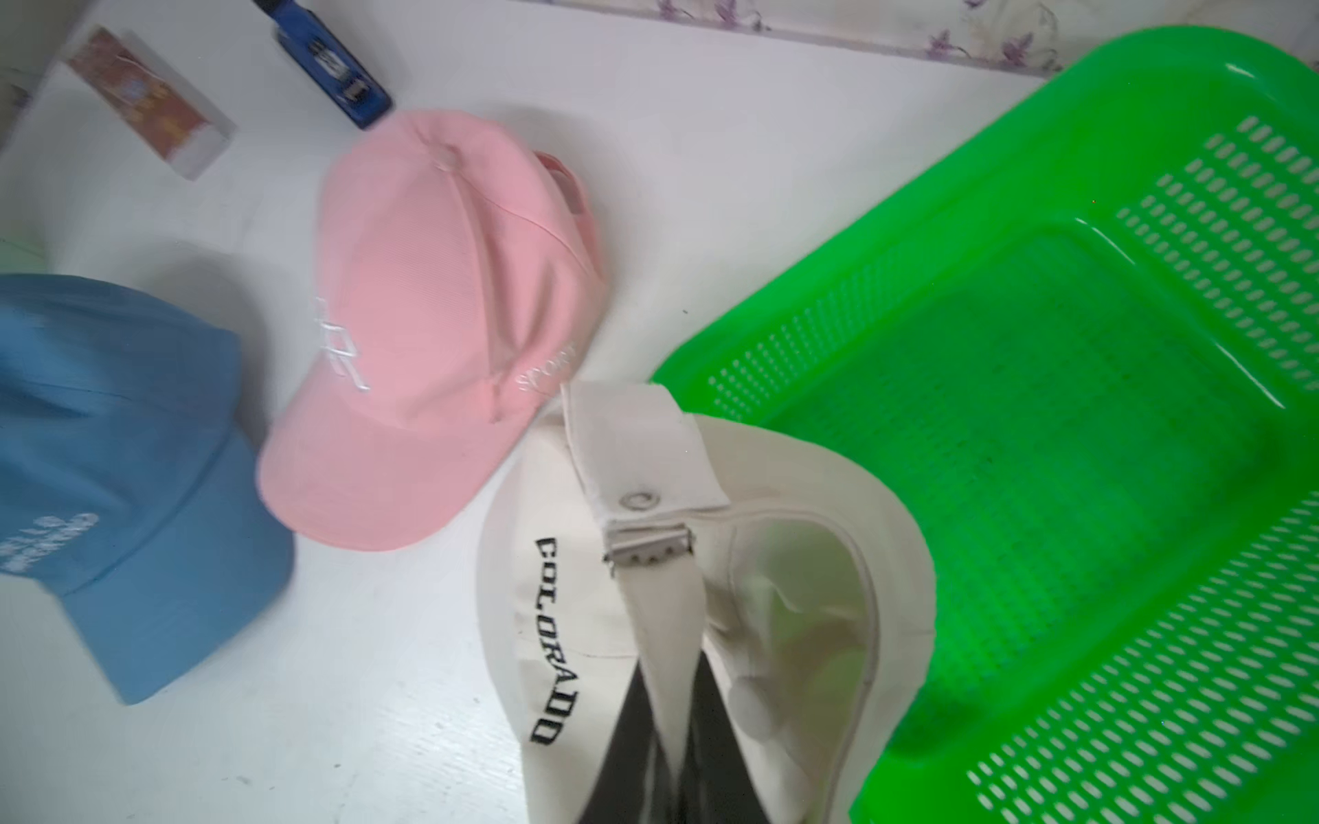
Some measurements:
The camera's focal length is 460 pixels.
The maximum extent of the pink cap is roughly 25 centimeters.
